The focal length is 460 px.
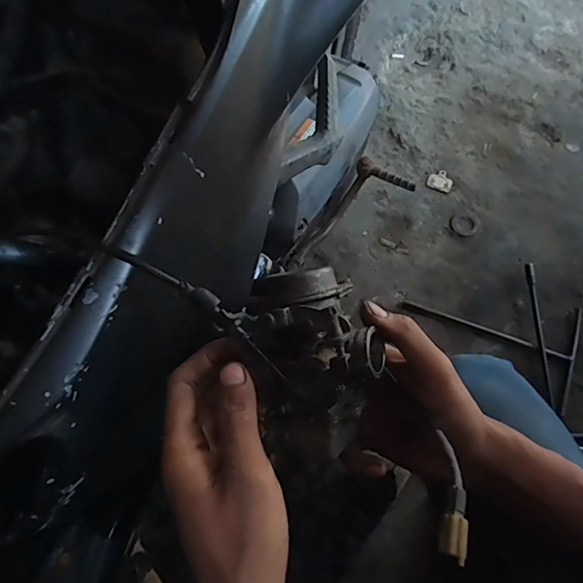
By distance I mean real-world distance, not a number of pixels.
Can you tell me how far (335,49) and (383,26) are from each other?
1.209ft

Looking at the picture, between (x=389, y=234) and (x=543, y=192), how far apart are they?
339mm

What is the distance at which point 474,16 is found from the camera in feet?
3.72

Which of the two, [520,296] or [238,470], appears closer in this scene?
[238,470]

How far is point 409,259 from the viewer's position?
2.920 feet

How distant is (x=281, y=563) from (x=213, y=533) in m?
0.04

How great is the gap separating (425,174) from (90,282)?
82.8 centimetres

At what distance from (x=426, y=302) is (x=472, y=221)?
0.21m

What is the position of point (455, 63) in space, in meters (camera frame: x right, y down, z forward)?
(0.402, -0.558, 1.084)

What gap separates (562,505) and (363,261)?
61.0 cm

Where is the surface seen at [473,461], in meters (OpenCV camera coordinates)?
(0.128, 0.119, 0.323)

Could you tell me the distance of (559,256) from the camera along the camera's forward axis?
2.801ft

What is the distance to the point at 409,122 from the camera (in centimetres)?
102.0

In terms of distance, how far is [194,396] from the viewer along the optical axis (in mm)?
289

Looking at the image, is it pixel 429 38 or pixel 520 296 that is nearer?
pixel 520 296

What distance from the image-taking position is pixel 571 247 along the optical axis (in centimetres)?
86.7

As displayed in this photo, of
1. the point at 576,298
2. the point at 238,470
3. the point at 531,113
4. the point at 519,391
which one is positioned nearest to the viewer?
the point at 238,470

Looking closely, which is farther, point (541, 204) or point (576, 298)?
point (541, 204)

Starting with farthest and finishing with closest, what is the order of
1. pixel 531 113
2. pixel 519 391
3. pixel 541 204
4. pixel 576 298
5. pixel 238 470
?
pixel 531 113 → pixel 541 204 → pixel 576 298 → pixel 519 391 → pixel 238 470

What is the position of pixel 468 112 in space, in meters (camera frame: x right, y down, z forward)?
(0.412, -0.414, 1.030)

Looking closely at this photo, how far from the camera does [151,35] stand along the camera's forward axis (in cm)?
38.8

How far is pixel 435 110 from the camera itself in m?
1.04

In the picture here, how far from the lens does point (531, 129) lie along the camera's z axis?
0.99 m
